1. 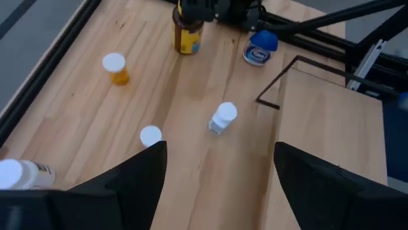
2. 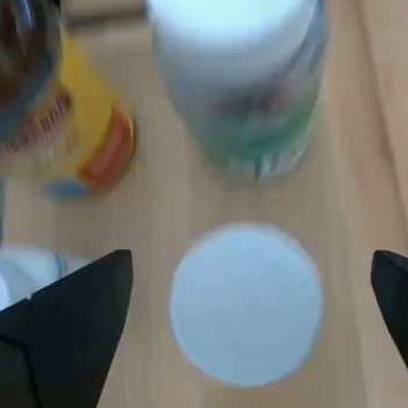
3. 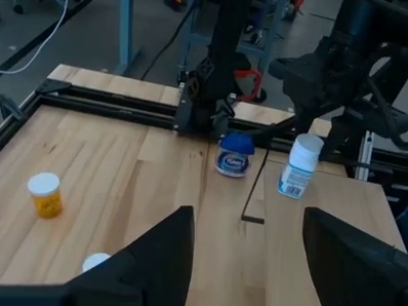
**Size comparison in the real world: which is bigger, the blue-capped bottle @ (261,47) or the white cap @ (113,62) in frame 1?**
The blue-capped bottle.

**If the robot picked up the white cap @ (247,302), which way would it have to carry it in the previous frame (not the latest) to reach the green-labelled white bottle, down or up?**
Up.

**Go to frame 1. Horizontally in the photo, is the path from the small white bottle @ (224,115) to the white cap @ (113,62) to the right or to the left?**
Left.

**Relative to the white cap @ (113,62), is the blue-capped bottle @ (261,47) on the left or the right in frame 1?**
Right.

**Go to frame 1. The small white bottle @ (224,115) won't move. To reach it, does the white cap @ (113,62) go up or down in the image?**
Down.

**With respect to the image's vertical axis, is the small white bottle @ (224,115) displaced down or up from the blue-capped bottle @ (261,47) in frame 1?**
Down.

